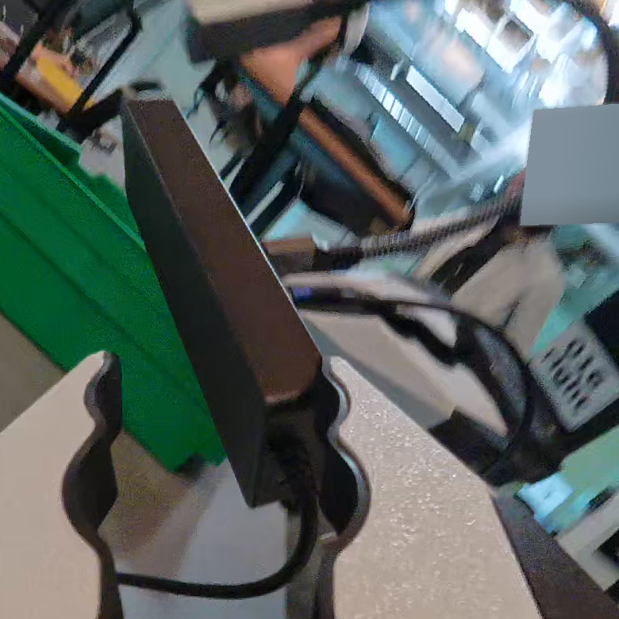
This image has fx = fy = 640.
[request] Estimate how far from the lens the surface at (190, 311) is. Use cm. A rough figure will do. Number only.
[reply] 20
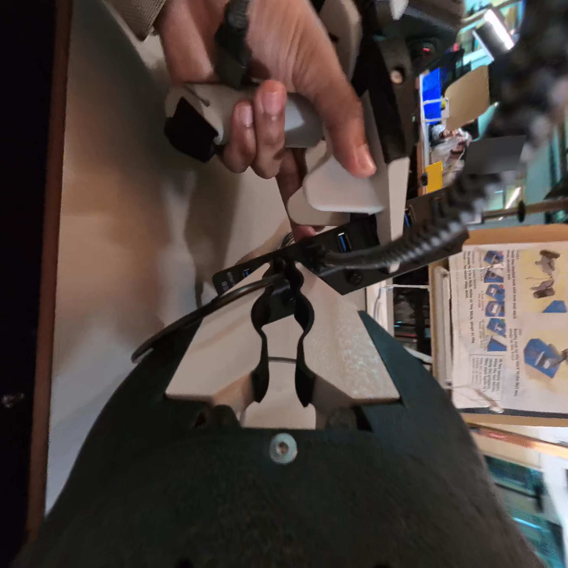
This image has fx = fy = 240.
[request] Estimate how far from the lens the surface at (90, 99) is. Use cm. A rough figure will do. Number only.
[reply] 13
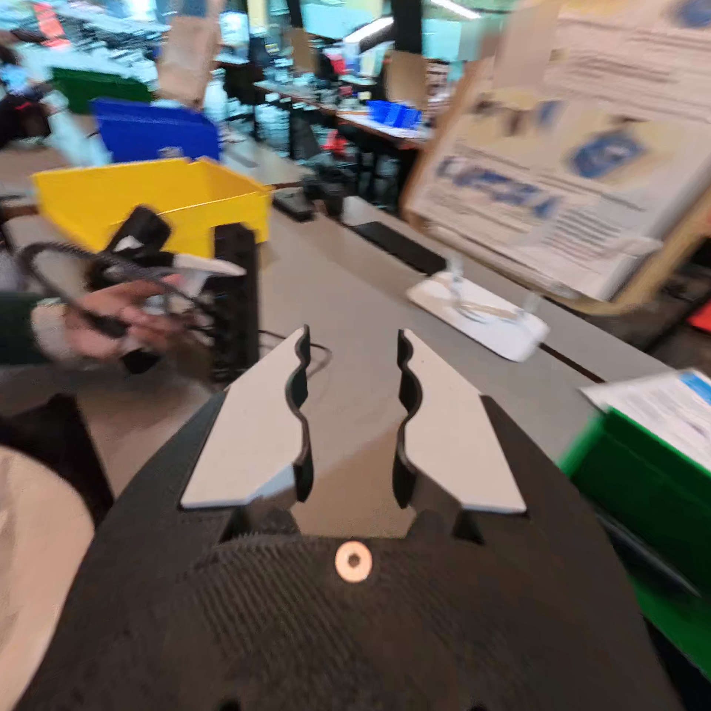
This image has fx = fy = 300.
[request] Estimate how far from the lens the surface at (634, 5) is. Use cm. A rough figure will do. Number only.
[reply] 33
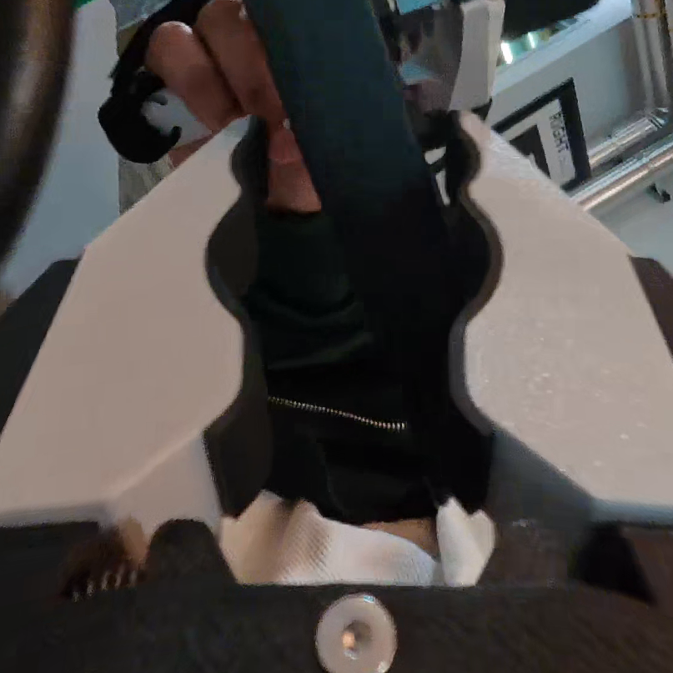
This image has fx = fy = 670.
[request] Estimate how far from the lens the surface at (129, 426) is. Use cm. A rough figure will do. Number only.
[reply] 8
